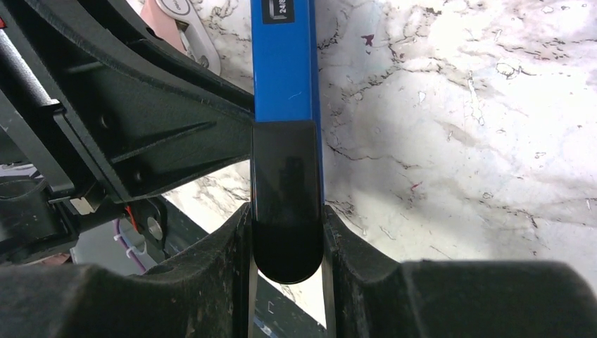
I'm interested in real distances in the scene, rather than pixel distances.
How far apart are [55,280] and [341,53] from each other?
156 millimetres

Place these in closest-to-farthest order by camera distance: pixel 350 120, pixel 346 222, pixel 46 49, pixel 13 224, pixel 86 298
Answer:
pixel 86 298 → pixel 46 49 → pixel 350 120 → pixel 346 222 → pixel 13 224

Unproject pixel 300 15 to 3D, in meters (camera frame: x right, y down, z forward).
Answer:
(0.000, -0.062, 0.121)

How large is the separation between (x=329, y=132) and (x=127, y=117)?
0.345ft

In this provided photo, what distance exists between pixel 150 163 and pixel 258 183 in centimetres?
6.8

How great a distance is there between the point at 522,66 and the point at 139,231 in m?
0.43

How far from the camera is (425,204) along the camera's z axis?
0.525 feet

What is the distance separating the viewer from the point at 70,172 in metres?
0.13

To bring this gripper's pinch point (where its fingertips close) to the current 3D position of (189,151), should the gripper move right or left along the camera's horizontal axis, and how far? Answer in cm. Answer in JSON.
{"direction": "left", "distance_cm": 4.9}

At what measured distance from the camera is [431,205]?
0.16 metres

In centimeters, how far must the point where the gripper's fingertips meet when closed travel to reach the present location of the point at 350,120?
6.2

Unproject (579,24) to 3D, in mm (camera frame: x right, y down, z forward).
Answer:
(97, -51, 105)

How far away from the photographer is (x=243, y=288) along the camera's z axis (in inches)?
3.84

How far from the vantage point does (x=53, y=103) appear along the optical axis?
119mm

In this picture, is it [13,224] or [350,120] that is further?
[13,224]

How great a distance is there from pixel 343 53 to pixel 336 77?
13 mm

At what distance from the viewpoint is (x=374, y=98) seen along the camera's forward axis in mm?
158

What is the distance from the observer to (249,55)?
0.654 ft

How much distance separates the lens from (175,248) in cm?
36.0

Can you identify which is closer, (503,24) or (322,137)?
(503,24)

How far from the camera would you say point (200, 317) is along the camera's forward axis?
0.192ft

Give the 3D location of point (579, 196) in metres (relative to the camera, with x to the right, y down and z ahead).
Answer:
(0.111, 0.010, 0.120)

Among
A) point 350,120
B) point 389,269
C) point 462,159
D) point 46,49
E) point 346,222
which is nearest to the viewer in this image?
point 389,269

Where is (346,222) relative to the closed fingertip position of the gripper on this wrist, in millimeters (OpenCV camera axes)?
(35, 14, 47)

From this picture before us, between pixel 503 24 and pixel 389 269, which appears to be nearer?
pixel 389 269

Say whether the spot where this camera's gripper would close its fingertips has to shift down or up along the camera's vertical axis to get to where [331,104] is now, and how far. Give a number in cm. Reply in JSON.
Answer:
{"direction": "up", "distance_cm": 5.7}

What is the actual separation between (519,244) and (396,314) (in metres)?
0.14
